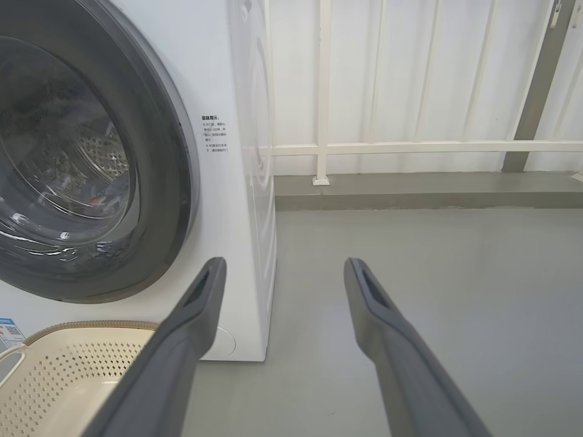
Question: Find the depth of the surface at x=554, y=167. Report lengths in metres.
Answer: Depth: 1.292 m.

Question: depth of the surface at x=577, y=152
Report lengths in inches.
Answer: It's about 48.9 in away.

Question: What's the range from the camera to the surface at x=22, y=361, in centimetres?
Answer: It's roughly 46.6 cm from the lens.

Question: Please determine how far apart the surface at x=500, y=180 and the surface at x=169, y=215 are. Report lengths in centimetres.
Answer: Approximately 137.1 cm.

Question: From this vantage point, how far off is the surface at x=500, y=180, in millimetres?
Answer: It's about 1265 mm away.

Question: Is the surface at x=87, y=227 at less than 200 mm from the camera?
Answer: no

